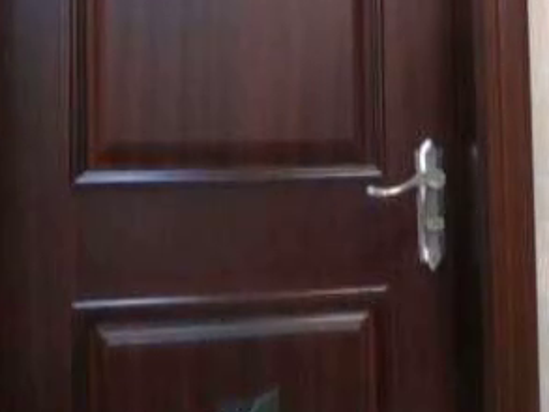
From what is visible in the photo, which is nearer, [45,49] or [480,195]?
[480,195]

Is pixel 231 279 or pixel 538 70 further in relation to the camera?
pixel 231 279

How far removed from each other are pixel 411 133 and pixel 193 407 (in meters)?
0.46

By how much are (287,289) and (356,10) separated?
349 mm

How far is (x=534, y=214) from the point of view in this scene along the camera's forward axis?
0.83 m

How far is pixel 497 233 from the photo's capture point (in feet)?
2.75

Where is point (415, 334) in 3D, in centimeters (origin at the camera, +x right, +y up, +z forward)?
(22.5, -15.3, 94.9)

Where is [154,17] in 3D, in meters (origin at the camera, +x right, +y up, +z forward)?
(-0.174, 0.214, 0.972)

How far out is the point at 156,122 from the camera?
0.97 m

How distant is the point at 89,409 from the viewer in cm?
95.3

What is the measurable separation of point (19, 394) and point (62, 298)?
11.6 cm

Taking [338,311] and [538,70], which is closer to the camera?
[538,70]

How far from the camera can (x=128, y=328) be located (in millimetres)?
957

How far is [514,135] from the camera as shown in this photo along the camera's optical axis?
838mm

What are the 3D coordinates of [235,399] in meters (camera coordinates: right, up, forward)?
(-0.054, -0.221, 0.954)

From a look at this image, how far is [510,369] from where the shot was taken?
2.711 feet

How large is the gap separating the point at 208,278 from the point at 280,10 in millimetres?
330

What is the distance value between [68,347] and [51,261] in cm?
9.7

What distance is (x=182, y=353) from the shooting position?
95.6 centimetres

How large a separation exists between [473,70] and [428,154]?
4.85 inches

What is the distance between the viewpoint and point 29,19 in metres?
0.97
